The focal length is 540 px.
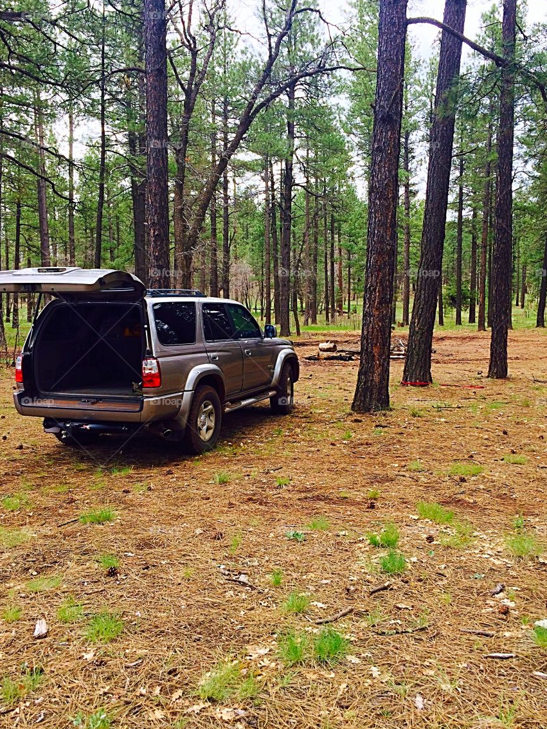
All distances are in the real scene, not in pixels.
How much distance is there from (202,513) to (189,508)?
0.19 meters

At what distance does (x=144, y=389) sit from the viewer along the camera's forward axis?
19.3 feet

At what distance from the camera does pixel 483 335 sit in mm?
25804

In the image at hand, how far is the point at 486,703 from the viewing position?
2.42m

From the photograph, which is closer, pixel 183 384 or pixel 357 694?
pixel 357 694

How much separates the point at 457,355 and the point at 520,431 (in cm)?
1166

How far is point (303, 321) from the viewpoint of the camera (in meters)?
44.0

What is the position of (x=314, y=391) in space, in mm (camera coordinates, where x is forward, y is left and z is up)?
(11464, -884, -587)

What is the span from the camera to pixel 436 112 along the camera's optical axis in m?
9.96

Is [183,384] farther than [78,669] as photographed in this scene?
Yes

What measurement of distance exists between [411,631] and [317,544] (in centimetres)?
125

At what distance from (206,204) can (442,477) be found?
1108cm

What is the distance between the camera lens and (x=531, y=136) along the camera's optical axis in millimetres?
14698

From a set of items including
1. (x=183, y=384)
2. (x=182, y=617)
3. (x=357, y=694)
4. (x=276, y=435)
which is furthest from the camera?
(x=276, y=435)

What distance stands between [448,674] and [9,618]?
247 cm

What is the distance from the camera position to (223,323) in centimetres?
761

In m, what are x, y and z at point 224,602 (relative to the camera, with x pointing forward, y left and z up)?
(3.34, 0.31, -1.48)

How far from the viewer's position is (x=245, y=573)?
372cm

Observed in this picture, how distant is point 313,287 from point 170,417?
3173 centimetres

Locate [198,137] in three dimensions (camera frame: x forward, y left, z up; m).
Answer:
(19.07, 2.67, 8.06)

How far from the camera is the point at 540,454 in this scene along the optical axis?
6.50 meters

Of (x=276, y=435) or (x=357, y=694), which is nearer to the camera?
(x=357, y=694)

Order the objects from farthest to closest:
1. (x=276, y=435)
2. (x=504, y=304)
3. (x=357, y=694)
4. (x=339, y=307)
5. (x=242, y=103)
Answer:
(x=339, y=307) → (x=242, y=103) → (x=504, y=304) → (x=276, y=435) → (x=357, y=694)
